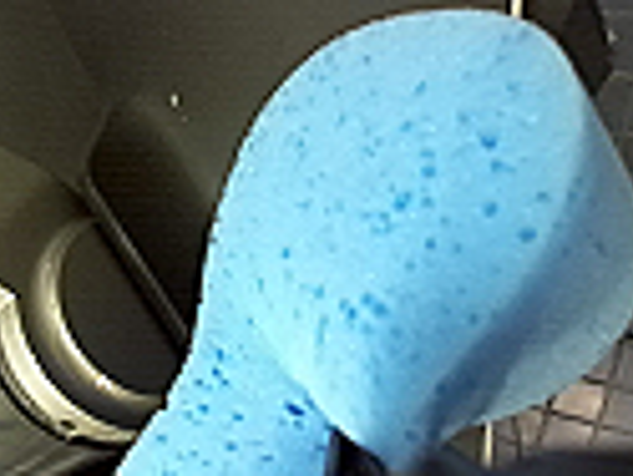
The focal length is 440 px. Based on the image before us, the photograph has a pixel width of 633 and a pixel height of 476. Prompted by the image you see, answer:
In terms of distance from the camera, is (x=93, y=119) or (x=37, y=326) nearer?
(x=37, y=326)

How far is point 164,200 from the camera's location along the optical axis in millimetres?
234

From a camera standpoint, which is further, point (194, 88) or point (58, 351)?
point (194, 88)

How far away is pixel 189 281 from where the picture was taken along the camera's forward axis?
0.737 ft

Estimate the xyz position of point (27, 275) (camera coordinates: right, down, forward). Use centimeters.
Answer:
(-12.8, 1.7, 18.9)

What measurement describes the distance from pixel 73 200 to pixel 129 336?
0.08 m

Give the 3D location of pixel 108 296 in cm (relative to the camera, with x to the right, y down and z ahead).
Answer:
(-10.0, 2.8, 20.8)

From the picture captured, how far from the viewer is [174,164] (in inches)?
9.55

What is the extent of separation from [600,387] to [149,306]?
0.48 m

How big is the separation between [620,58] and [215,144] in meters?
0.39

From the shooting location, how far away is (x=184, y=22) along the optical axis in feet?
0.75

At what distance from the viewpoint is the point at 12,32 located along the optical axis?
0.33 m

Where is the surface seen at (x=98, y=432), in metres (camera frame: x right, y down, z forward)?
(-0.094, 0.085, 0.186)

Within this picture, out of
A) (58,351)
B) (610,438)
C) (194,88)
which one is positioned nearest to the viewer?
(58,351)

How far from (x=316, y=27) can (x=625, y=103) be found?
14.10 inches

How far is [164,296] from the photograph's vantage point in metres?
0.21

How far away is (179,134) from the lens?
0.24 m

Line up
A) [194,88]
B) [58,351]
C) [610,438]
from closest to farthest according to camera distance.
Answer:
[58,351] → [194,88] → [610,438]

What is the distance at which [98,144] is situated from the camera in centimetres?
23.1

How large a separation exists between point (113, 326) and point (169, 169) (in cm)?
9.0

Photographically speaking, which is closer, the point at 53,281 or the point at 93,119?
the point at 53,281

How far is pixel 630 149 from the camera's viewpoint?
42.8 cm

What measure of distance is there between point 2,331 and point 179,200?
0.10m
